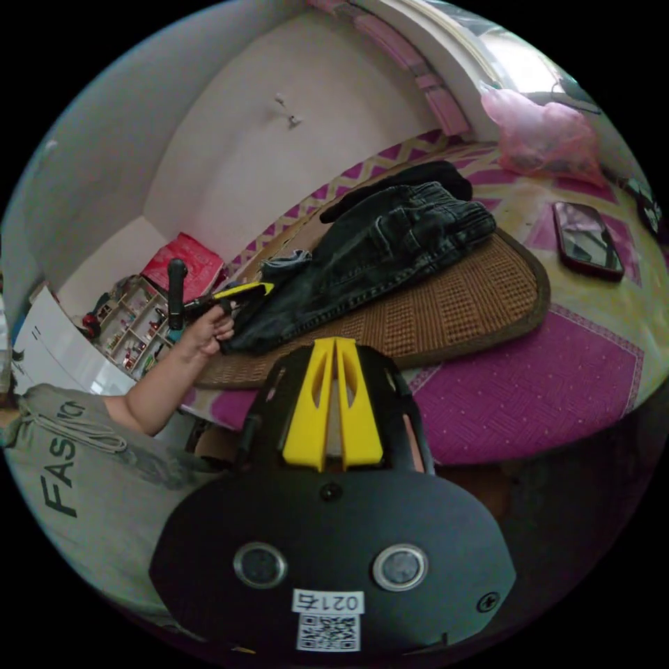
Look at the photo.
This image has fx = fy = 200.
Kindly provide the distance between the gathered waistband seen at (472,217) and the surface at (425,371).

216 mm

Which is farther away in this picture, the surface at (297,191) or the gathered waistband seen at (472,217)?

the surface at (297,191)

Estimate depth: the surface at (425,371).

178 mm

